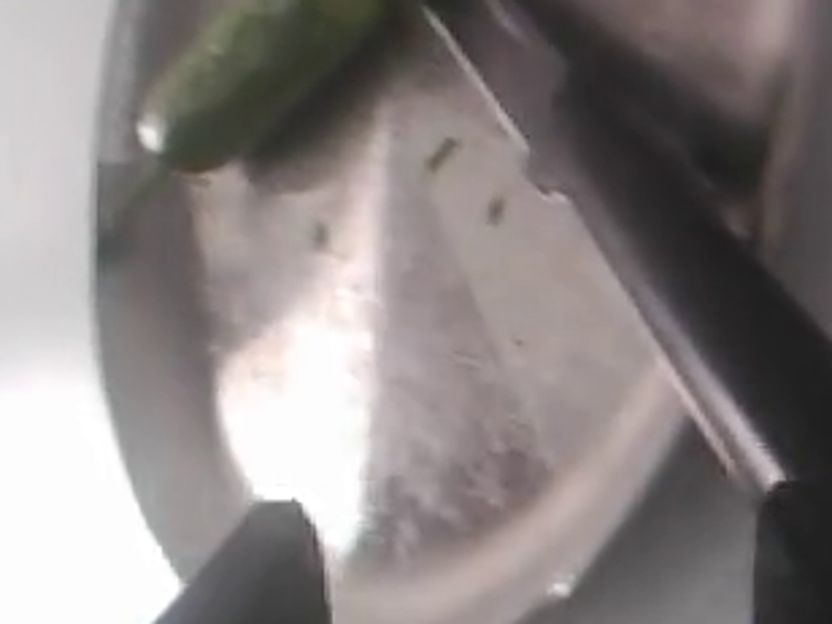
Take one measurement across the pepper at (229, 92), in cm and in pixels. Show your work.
Real size ≈ 3.1 cm
Edges: (182, 51), (277, 135)
Apparent size = √((277 - 182)² + (135 - 51)²) = 127 px
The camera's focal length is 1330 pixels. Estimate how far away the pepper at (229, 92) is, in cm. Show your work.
Depth = focal length · real size / apparent size = 1330 · 3.1 / 127 = 32.5 cm
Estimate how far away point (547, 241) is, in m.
0.266
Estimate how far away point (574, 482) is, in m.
0.245
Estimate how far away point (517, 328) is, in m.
0.267
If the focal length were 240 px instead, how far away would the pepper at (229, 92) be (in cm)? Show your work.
Depth = focal length · real size / apparent size = 240 · 3.1 / 127 = 5.9 cm
